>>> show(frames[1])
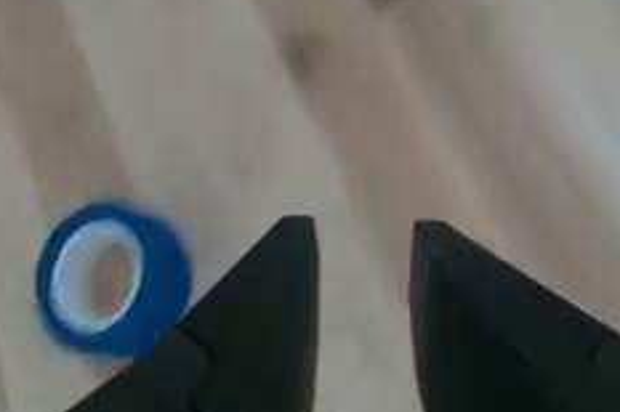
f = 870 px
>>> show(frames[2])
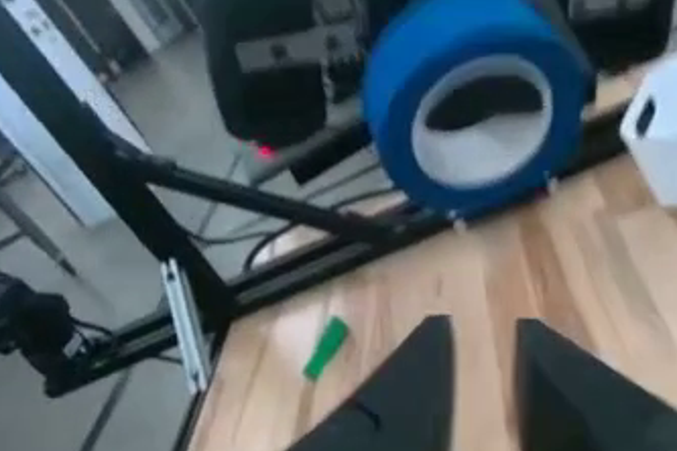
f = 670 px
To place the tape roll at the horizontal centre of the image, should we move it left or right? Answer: left
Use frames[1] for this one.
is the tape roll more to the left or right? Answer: left
